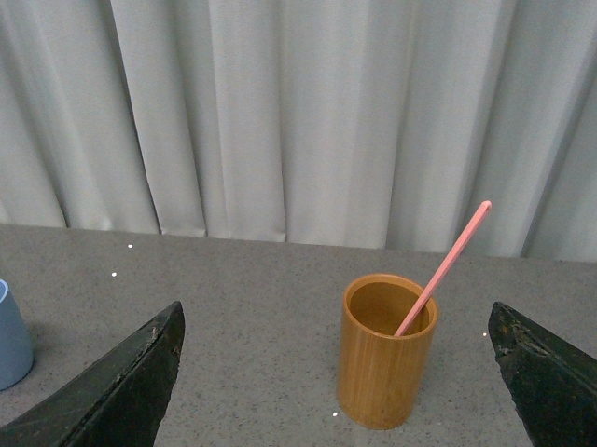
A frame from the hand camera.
Operator: What is the full left/right, up/down, forward/back move of the jaws toward the cup located at [382, 365], in meters?
Robot: I'd say 0.062 metres right, 0.186 metres down and 0.135 metres forward.
